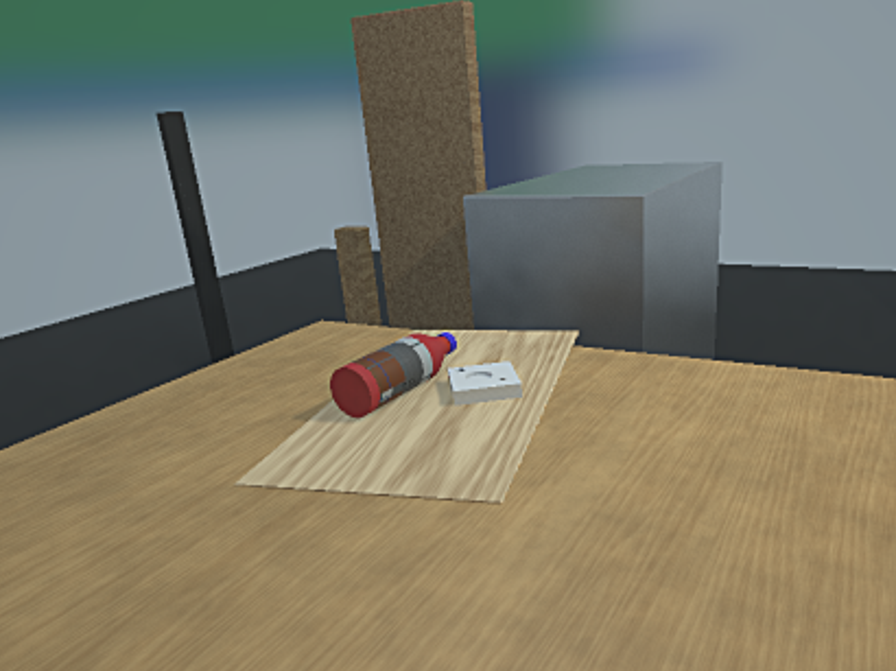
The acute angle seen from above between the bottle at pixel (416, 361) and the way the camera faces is 37°.
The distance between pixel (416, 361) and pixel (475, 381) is 7.8 centimetres.
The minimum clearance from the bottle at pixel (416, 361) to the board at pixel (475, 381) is 1.0 centimetres.
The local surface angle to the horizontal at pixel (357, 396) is 90°.
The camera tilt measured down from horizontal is 17°.
